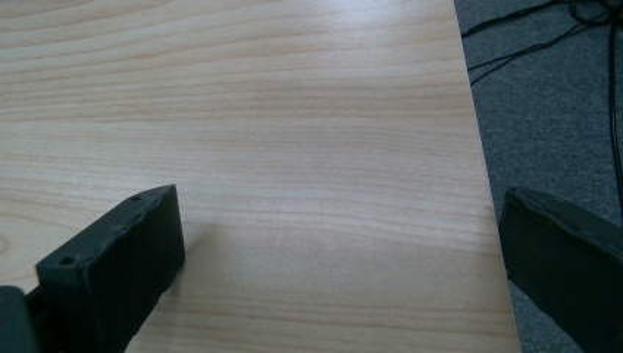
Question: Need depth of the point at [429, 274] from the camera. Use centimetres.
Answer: 9.0 centimetres

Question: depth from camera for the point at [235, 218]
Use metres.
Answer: 0.102 metres

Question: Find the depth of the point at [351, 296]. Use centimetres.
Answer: 8.9 centimetres

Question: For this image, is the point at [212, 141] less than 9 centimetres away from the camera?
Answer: No

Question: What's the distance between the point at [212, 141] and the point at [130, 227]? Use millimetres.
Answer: 54 millimetres

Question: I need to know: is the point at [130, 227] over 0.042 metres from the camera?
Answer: Yes

